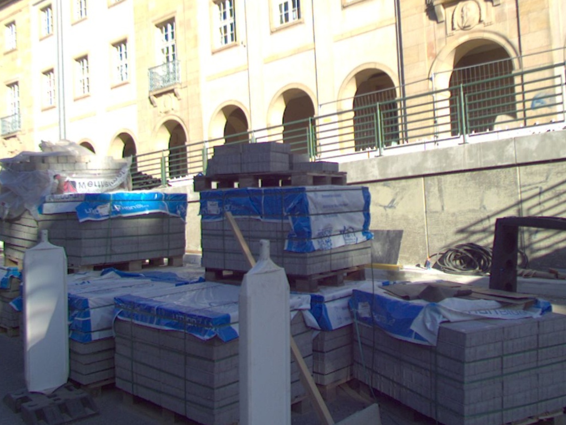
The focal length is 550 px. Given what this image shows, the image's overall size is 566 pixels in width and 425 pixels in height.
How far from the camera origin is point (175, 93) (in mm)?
24255

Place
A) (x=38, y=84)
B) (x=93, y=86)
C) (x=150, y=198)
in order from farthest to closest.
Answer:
(x=38, y=84), (x=93, y=86), (x=150, y=198)

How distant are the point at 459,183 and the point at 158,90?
56.7 ft

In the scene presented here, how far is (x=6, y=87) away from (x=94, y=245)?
3357cm

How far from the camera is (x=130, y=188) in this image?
225 inches

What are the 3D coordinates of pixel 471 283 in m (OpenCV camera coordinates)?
(3.50, 1.27, 10.18)

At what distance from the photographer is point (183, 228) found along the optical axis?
596 cm

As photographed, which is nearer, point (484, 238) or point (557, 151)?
point (557, 151)

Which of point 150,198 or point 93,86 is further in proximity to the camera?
point 93,86

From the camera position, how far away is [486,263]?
10.6 metres

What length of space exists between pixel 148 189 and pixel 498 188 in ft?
24.0

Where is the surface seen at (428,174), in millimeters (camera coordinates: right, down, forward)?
(3041, -775, 11453)

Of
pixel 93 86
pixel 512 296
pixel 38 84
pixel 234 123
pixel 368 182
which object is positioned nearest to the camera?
pixel 368 182

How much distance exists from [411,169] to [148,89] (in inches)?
681

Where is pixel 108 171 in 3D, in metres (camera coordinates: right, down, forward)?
(-2.06, -0.47, 6.61)

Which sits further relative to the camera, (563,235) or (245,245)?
(563,235)

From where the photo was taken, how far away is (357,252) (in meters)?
4.53

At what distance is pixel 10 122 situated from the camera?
33430mm

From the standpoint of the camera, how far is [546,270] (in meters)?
9.71

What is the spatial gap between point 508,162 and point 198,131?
15592 millimetres

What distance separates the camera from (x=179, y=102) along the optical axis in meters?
24.4

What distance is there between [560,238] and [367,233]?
22.0 feet

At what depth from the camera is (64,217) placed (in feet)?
17.4
